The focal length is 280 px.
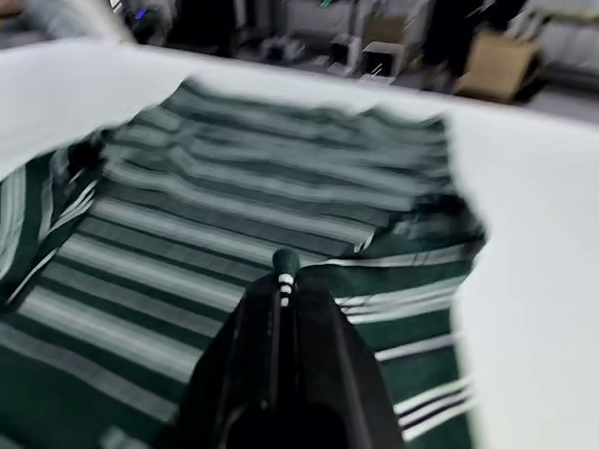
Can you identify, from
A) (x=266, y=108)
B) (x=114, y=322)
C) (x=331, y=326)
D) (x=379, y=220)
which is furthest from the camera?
(x=266, y=108)

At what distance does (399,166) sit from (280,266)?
0.701 feet

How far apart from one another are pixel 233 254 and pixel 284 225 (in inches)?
1.70

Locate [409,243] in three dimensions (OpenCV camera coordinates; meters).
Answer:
(0.077, 0.000, 0.196)

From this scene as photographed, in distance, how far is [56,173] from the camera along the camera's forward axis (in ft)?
0.747

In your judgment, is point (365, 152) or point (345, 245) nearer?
point (345, 245)

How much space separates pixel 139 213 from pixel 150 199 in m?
0.016

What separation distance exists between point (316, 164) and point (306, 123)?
0.083 metres

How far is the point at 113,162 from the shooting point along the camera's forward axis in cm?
24.6

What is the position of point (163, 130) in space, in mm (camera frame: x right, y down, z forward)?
(-138, -117, 292)

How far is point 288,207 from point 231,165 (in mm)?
78

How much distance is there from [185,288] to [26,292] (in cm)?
9.2

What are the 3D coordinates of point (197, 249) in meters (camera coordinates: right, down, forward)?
(-0.065, 0.003, 0.187)

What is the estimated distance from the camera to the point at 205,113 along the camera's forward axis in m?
0.330

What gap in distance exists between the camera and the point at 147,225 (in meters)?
0.200

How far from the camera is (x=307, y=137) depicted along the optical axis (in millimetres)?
298

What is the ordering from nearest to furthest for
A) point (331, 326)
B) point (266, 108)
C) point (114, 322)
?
point (331, 326) → point (114, 322) → point (266, 108)

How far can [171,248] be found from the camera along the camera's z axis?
7.35 inches

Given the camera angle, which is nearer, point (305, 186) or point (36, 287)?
point (36, 287)

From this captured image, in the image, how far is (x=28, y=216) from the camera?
19.6cm

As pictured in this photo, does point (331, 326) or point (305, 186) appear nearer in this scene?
point (331, 326)

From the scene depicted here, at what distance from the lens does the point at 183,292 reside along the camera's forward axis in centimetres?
16.4

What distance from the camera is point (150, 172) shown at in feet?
0.791
